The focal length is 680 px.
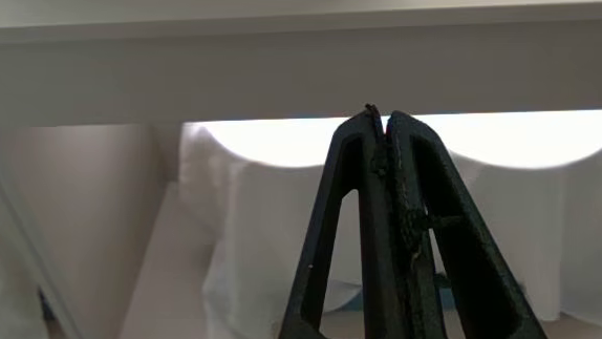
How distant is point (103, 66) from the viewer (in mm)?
545

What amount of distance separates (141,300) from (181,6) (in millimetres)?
535

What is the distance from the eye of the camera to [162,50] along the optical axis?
0.531 metres

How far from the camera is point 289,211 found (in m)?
0.787

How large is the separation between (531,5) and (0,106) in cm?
44.0

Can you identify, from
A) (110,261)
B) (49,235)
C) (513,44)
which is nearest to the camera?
(513,44)

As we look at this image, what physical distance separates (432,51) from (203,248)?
1.892 ft

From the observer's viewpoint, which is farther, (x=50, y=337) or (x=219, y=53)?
(x=50, y=337)

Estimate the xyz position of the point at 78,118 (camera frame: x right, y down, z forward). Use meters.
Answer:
(-0.190, -0.044, 0.589)

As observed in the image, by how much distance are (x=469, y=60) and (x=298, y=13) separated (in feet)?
0.445

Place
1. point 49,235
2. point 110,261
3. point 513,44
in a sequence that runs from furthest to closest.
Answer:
point 110,261
point 49,235
point 513,44

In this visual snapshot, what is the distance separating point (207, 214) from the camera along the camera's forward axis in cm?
90.8

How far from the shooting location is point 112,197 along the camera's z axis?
89.4 cm

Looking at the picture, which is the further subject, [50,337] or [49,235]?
[50,337]

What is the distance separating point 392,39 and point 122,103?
9.07 inches

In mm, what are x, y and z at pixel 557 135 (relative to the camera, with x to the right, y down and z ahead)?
(283, -37, 739)

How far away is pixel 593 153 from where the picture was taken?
28.52 inches

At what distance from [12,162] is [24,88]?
11.5 centimetres

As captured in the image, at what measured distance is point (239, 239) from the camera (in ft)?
2.697

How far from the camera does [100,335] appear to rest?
0.847 metres

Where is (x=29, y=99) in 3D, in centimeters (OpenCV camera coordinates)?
(-22.7, -5.9, 58.0)

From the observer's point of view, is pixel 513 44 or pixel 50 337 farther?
pixel 50 337

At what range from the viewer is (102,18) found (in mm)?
520
